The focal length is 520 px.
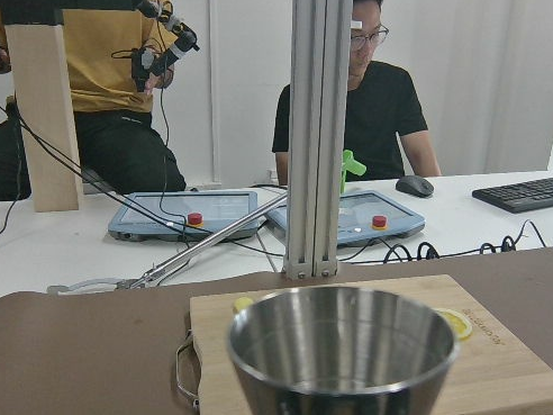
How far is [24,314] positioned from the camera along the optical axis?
0.59 metres

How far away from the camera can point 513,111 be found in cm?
244.6

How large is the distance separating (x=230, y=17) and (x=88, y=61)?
101.7 cm

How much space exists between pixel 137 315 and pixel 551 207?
1084 mm

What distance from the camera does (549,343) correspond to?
552mm

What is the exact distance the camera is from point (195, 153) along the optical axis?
100.77 inches

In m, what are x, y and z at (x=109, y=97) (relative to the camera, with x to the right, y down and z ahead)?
(-0.491, -0.324, 1.568)

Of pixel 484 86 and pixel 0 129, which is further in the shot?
pixel 484 86

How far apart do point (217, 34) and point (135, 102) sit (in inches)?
36.24

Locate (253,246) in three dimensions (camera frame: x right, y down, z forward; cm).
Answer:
(-4.5, 7.7, 102.6)

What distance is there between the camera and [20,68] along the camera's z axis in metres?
1.09

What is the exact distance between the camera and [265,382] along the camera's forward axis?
10.3 cm

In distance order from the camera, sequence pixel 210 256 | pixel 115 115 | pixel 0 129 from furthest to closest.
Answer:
pixel 115 115 > pixel 0 129 > pixel 210 256

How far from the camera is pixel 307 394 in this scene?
9.8 cm

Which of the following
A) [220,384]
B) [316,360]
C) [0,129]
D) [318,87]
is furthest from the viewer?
[0,129]

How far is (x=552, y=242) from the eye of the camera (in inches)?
41.96

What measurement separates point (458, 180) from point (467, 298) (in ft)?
3.06

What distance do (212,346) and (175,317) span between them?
9.7cm

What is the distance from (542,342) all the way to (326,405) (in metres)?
0.55

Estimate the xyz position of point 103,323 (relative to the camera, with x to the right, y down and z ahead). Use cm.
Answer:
(-19.0, 12.8, 57.9)

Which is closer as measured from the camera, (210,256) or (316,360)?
(316,360)

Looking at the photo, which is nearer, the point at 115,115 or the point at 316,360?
the point at 316,360

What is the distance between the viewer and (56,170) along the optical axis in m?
1.17
